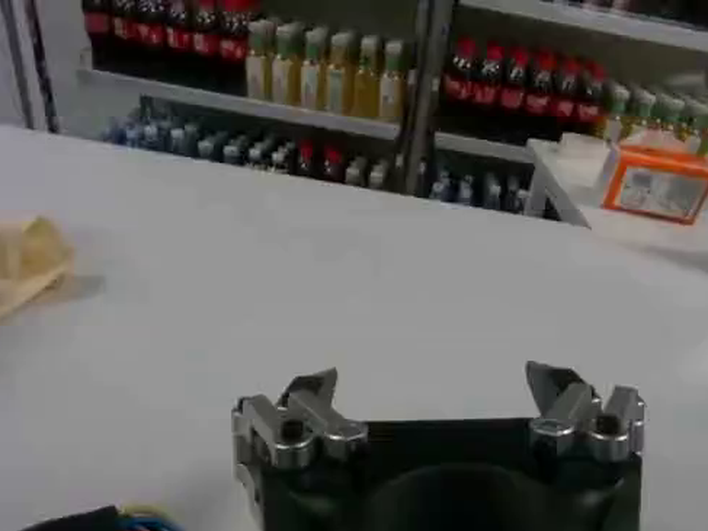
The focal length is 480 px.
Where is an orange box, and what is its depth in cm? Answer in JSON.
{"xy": [660, 181], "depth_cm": 72.3}
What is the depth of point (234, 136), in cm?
150.6
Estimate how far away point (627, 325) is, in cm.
44.1
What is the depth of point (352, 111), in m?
1.33
